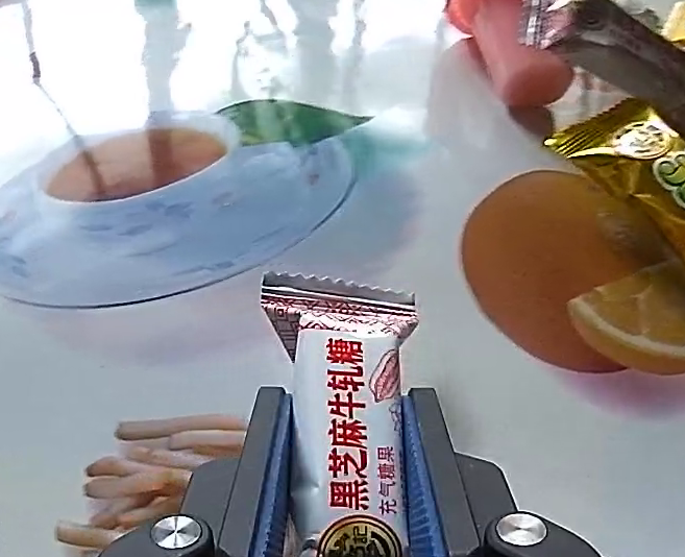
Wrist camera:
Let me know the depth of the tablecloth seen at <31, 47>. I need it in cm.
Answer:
Roughly 20.4 cm.
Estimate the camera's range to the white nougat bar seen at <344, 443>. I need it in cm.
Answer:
Roughly 10.9 cm.
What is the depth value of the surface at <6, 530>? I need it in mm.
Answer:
Roughly 115 mm.
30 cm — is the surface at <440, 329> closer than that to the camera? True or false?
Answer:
True.
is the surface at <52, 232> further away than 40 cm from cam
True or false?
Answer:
False.
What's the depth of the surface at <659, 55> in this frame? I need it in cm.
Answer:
Roughly 17.5 cm.
